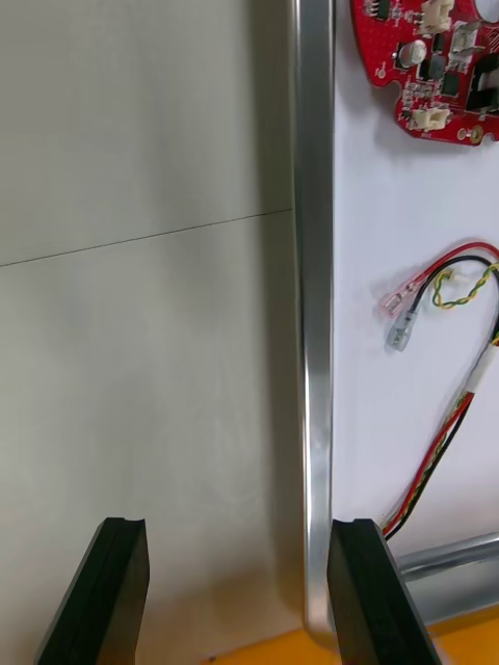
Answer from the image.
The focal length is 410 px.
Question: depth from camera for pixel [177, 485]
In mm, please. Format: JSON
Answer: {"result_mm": 176}

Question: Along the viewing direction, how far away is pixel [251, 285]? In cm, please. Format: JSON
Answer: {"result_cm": 15.4}

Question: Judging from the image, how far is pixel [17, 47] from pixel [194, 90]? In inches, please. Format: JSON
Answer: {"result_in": 2.0}

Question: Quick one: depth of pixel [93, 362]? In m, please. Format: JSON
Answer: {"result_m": 0.150}

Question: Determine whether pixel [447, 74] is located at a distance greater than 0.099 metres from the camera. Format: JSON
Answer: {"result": true}

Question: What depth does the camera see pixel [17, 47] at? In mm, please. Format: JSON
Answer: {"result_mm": 117}

